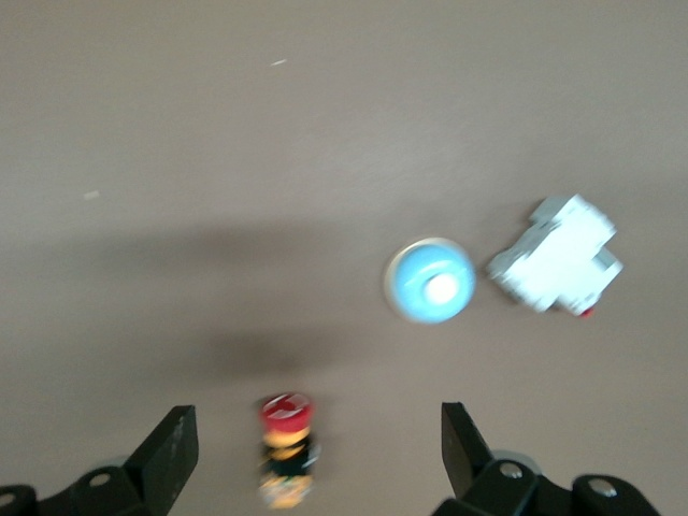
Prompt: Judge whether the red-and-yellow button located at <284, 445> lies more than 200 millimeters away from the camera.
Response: yes

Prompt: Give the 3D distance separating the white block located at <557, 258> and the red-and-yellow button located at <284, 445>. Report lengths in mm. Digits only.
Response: 240

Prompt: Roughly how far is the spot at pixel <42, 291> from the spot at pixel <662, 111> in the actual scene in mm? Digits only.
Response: 489

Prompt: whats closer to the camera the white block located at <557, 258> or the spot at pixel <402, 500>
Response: white block located at <557, 258>

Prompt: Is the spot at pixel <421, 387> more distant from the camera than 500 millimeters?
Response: no

